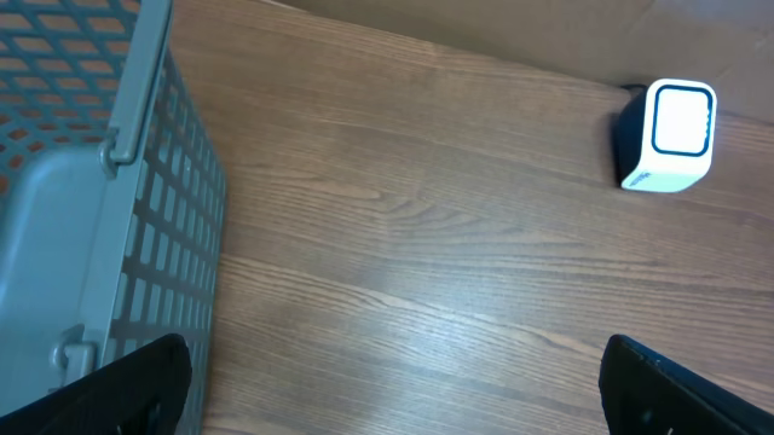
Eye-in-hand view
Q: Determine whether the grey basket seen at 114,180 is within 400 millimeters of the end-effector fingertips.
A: yes
